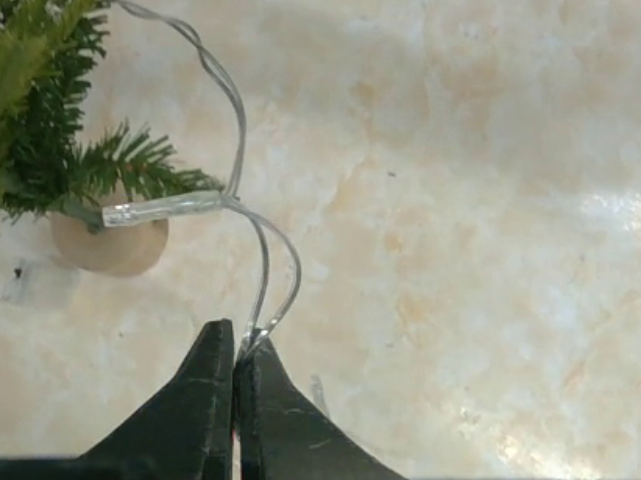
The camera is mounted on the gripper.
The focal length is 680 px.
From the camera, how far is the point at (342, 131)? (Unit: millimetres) Approx. 504 mm.
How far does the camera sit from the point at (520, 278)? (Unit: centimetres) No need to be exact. Approx. 47 cm.
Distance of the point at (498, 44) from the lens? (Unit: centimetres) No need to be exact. Approx. 50 cm.
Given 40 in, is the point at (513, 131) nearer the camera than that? Yes.
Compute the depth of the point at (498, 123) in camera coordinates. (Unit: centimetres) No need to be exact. Approx. 49 cm.
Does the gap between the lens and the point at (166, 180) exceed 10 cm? Yes.
